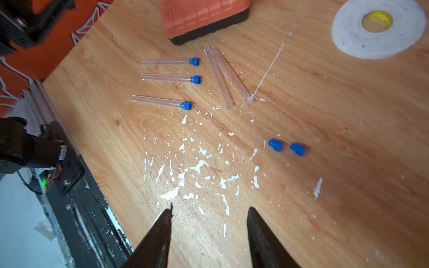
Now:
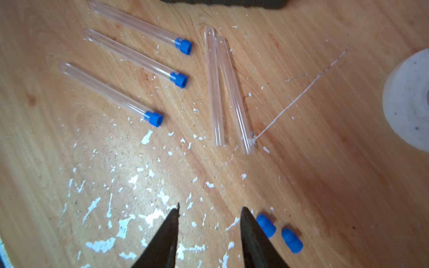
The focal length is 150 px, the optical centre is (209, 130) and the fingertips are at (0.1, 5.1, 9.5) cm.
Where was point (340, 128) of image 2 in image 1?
[309, 68]
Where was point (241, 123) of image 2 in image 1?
[241, 90]
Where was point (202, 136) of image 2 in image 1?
[218, 106]
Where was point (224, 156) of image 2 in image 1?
[235, 113]
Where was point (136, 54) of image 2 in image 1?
[168, 76]
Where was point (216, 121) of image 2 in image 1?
[224, 94]
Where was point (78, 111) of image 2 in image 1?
[142, 119]
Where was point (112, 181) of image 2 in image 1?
[169, 152]
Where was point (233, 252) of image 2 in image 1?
[260, 173]
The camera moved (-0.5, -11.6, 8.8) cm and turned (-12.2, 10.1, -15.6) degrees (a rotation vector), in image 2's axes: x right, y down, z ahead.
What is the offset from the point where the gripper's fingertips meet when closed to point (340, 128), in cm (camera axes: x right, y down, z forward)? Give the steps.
In image 1: (309, 68)
Lens distortion: small, but non-square pixels can throw off triangulation
Depth by eye ≈ 19.5 cm
Right of the camera = (x - centre x) * depth / focal length = (340 - 209) * 19.5 / 150 = 17.0 cm
Down from the camera = (y - centre y) * depth / focal length = (128 - 130) * 19.5 / 150 = -0.3 cm
From the fingertips = (right, down, depth) - fingertips = (17.0, -0.3, 19.5) - (0.1, 5.1, 9.5) = (16.9, -5.4, 10.0) cm
Would closing now pinch that exact spot? no
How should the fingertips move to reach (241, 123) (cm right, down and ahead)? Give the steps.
In image 1: (241, 90)
Lens distortion: small
Corrected for the turn = (241, 90) rotated by (12.2, -10.1, 15.6) degrees = (230, 63)
Shift in y = 63 - 123 = -60 px
Pixels from centre = 63 - 130 = -67 px
Depth = (focal length * move down - pixels from centre * move ahead) / shift = (150 * (-11.6) - (-67) * 8.8) / (-60) = (-1740 - (-589.6)) / (-60) = -1150.4 / (-60) = 19.2 cm
Right of the camera = (x - centre x) * depth / focal length = (241 - 209) * 19.2 / 150 = 4.1 cm
Down from the camera = (y - centre y) * depth / focal length = (123 - 130) * 19.2 / 150 = -0.9 cm
From the fingertips = (right, down, depth) - fingertips = (4.1, -0.9, 19.2) - (0.1, 5.1, 9.5) = (4.0, -6.0, 9.7) cm
Would closing now pinch that exact spot? no
